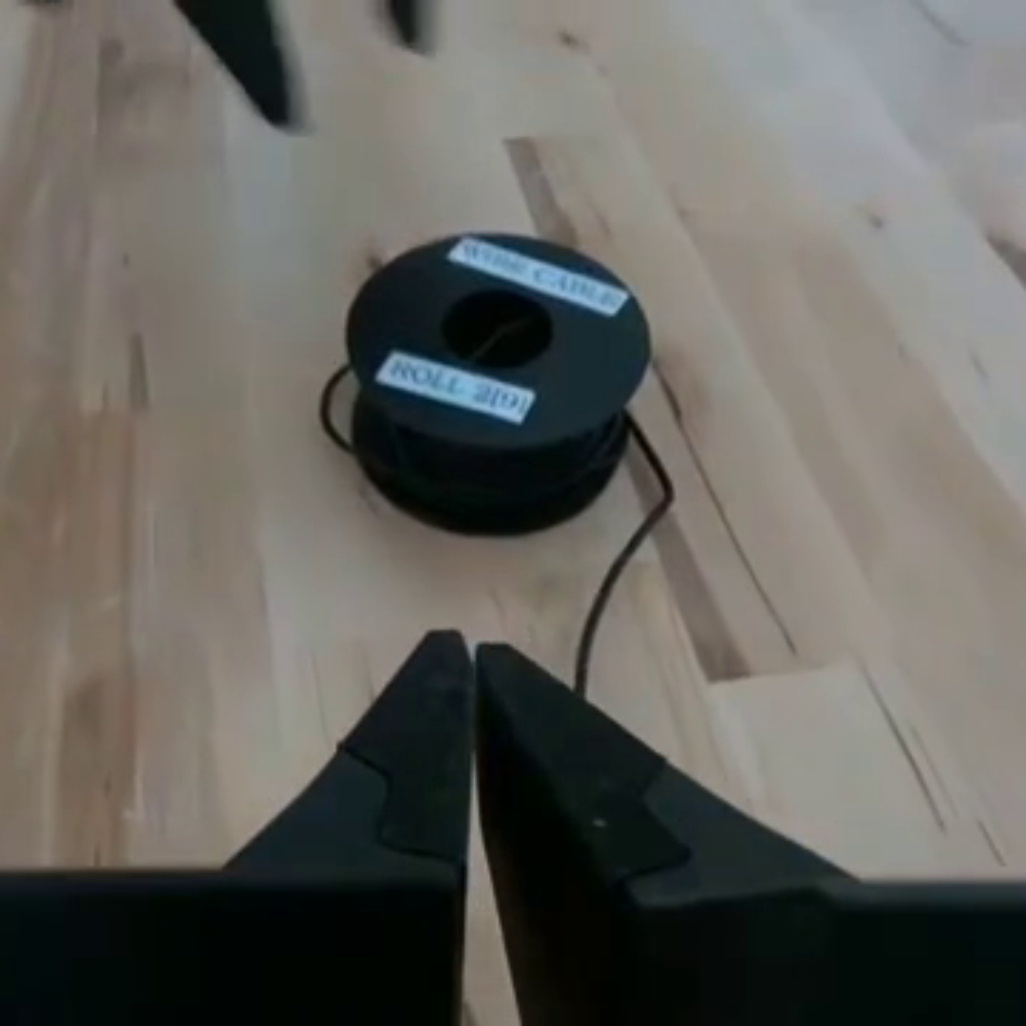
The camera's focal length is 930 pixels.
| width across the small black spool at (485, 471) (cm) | 5.9 |
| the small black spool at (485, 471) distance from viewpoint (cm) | 19.4 |
